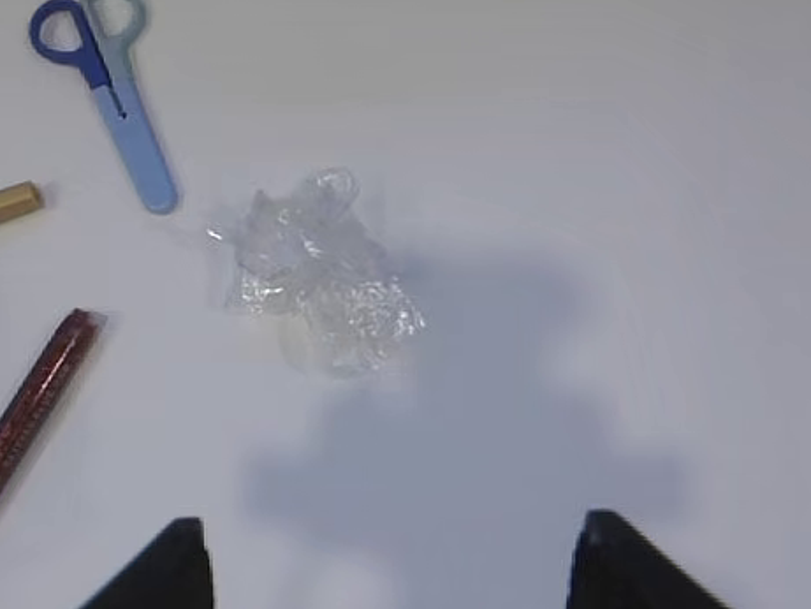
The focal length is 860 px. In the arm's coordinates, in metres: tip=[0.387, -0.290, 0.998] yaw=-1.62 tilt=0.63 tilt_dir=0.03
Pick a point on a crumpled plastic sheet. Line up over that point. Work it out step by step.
Crumpled plastic sheet: pixel (321, 294)
Where the gripper would land: (406, 533)
Gap right in the picture: about -0.035 m
Gap up in the picture: about 0.099 m
Picture right, in the arm's axes = (cos(yaw), sin(yaw)) = (cos(-1.62), sin(-1.62)) = (-0.049, -0.999)
Picture up, in the arm's axes = (-sin(yaw), cos(yaw)) = (0.999, -0.049)
Move = gap right * picture right + gap up * picture up = -0.035 * (-0.049, -0.999) + 0.099 * (0.999, -0.049) = (0.101, 0.030) m
Target = tip + move = (0.387, -0.290) + (0.101, 0.030) = (0.488, -0.260) m
Length of the move = sqrt(0.101^2 + 0.030^2) = 0.105 m
Lined up to begin with (within 0.02 m)? 0.105 >= 0.02, so no
